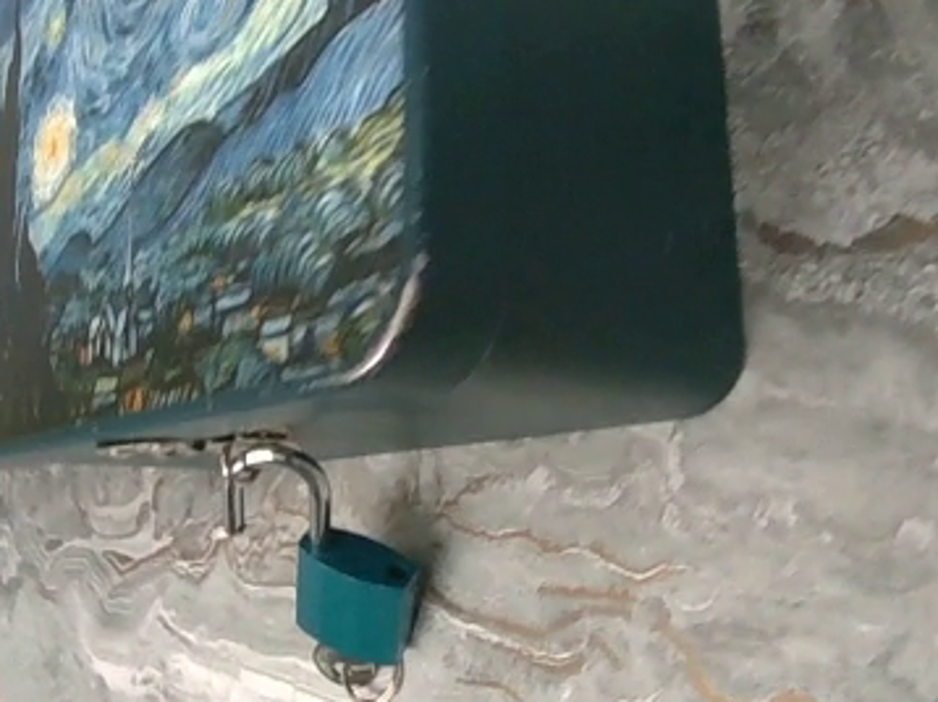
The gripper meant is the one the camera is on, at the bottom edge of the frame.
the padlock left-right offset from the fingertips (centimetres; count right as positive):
-2.8
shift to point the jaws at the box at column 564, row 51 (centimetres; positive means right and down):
[1.0, -4.0]
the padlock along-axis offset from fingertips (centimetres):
8.8
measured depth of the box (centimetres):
14.7
